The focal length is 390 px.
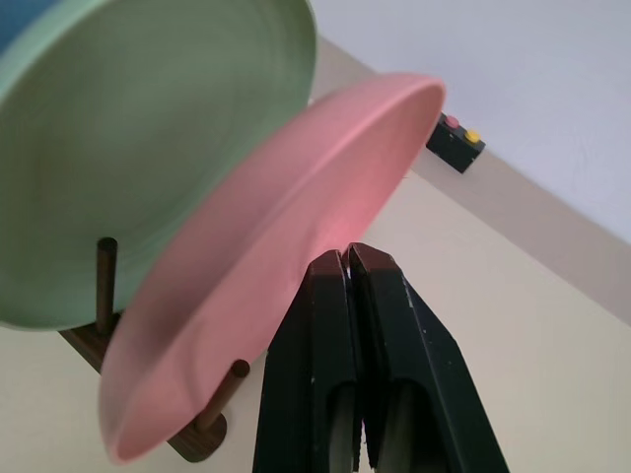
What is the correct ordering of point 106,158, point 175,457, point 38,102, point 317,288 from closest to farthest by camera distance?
1. point 317,288
2. point 38,102
3. point 106,158
4. point 175,457

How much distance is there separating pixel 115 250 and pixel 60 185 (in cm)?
3.3

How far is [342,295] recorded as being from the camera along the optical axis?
0.07 m

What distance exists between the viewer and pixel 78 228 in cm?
15.7

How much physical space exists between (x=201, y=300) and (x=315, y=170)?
3.6cm

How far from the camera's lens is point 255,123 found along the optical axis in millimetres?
216

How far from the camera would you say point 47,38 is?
0.09 m

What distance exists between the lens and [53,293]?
15.5 cm

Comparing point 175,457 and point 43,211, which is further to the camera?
point 175,457

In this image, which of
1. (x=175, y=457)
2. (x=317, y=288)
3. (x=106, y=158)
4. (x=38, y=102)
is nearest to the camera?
(x=317, y=288)

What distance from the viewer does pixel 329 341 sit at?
61 mm

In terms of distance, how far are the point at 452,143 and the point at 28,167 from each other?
0.50 m

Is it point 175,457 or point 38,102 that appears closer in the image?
point 38,102

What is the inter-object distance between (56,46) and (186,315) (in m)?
0.08

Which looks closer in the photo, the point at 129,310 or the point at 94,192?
the point at 129,310

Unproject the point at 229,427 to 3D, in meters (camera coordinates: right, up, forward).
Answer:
(-0.048, -0.111, 0.225)

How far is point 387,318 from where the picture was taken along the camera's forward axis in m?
0.07

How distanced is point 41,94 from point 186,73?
65 mm

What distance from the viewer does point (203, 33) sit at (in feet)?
0.48

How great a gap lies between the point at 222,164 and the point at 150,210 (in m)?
0.05

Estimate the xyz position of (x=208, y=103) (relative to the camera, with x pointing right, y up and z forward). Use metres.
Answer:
(-0.048, 0.062, 0.183)

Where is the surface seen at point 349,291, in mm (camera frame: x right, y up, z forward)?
(8, -12, 83)

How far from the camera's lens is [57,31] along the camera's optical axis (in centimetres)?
9.3
